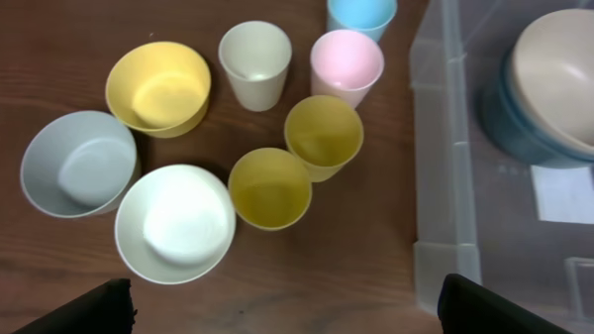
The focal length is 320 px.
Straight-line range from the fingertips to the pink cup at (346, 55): 13.2 in.
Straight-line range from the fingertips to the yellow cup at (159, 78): 15.6 in.
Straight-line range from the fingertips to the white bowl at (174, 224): 11.6 in.
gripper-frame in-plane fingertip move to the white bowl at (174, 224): 4.7 in left / 5.3 in down.
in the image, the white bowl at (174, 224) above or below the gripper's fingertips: Above.
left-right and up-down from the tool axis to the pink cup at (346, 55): 3.0 in right / 1.5 in up.
